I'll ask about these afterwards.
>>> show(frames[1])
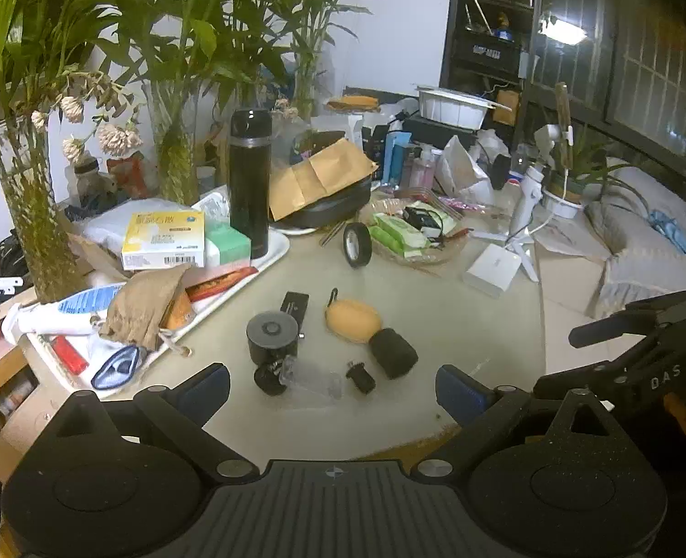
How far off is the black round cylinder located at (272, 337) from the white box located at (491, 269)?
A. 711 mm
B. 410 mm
B.
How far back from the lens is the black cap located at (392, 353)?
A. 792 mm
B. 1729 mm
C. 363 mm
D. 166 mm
C.
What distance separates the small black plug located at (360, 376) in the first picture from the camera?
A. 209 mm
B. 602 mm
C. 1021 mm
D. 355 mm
D.
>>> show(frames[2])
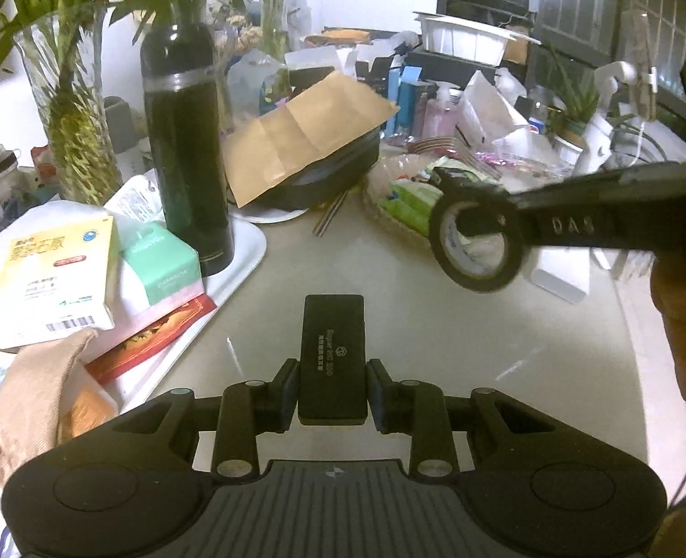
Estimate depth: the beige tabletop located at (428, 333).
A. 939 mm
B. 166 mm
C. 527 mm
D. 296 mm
D.
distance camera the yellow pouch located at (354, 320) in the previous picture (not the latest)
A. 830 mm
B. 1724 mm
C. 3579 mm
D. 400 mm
D.
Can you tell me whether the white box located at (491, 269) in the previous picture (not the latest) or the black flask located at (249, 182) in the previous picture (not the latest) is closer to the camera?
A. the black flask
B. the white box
A.
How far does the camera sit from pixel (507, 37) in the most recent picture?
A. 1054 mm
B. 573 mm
B.
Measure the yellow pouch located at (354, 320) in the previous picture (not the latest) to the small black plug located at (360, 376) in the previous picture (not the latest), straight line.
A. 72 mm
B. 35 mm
A.
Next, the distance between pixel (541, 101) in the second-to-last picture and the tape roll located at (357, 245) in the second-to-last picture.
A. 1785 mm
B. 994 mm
A.
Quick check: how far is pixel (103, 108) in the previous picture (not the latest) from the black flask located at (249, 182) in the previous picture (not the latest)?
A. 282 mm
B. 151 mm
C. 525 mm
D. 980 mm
A.
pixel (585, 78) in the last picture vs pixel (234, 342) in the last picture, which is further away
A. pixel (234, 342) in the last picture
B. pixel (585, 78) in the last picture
B.
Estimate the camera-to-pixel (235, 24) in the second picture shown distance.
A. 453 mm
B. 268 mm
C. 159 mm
B.
